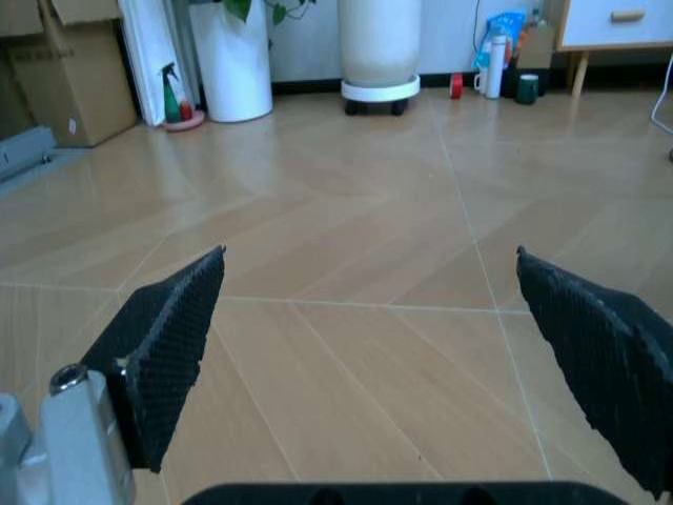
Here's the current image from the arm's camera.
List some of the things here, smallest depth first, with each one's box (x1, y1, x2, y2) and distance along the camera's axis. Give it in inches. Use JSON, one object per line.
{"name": "cardboard box", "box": [0, 0, 137, 146], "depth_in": 56.8}
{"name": "white cylindrical pot", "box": [339, 0, 422, 87], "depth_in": 57.5}
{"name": "dark green cup", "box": [516, 74, 538, 104], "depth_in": 60.4}
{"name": "cardboard box", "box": [517, 25, 555, 69], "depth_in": 61.6}
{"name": "white bottle", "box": [486, 35, 507, 99], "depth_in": 63.3}
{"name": "white cylindrical pot", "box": [189, 0, 272, 122], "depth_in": 63.4}
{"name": "blue plastic bag", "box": [472, 11, 526, 68], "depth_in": 66.2}
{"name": "green spray bottle", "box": [161, 62, 181, 123], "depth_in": 67.1}
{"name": "red tape roll", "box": [449, 74, 463, 100], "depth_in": 67.5}
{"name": "white mug", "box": [473, 67, 488, 95], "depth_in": 69.0}
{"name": "pink saucer", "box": [162, 110, 205, 132], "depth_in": 70.7}

